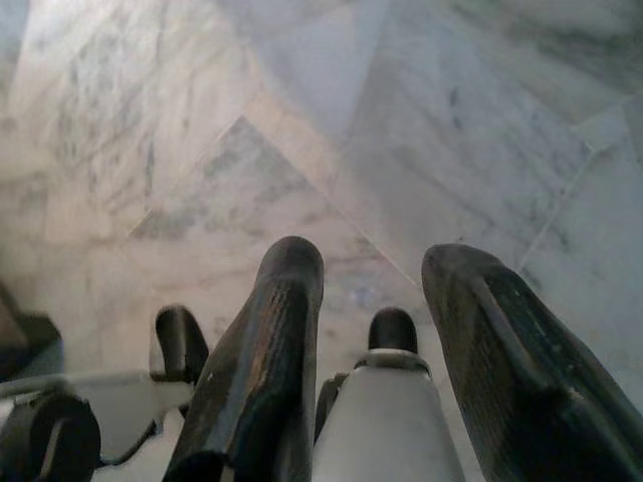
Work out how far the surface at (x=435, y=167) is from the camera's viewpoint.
Approximately 62.2 cm
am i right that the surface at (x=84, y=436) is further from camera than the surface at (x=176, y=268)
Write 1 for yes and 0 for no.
0
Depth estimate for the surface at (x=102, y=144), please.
Approximately 71.9 cm
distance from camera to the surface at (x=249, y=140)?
Approximately 67.2 cm
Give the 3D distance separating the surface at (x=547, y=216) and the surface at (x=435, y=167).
Approximately 17.9 cm
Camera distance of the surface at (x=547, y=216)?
Approximately 59.8 cm
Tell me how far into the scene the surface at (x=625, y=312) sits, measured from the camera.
Approximately 58.1 cm
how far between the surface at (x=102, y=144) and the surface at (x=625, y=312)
Approximately 88.8 cm
